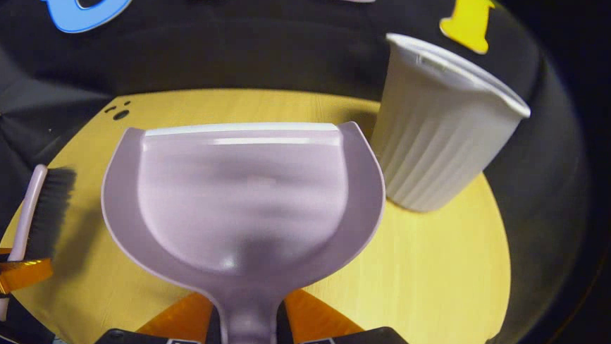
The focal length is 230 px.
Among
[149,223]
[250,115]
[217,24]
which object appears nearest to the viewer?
[149,223]

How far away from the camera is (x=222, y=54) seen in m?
0.459

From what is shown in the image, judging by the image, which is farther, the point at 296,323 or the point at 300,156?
the point at 300,156

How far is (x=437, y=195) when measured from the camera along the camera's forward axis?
38.3 cm

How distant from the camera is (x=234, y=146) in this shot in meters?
0.171

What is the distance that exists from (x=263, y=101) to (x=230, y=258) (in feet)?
1.791

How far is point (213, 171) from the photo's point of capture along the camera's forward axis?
0.540 ft

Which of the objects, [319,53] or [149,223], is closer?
[149,223]

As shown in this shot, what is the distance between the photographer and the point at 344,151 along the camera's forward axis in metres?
0.187

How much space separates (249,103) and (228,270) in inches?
21.42

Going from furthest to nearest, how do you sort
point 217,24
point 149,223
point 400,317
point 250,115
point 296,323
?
1. point 250,115
2. point 217,24
3. point 400,317
4. point 149,223
5. point 296,323

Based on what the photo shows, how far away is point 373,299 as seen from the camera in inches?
11.65

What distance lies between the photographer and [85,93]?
430 mm

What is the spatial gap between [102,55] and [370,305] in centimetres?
89.4

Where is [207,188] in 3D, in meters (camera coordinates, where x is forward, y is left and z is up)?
(0.160, 0.074, -0.014)

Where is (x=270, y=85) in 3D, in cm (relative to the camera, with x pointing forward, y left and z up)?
(56.2, 8.1, 26.4)

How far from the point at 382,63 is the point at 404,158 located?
0.307 meters

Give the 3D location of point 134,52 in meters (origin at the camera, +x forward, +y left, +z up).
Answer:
(0.386, 0.415, 0.379)

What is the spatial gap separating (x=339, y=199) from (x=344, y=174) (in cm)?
2.3

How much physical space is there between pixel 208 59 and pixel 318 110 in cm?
32.5

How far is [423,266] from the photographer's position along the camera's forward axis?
0.344m

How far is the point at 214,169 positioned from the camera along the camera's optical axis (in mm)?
165

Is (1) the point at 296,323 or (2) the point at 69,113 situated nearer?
(1) the point at 296,323
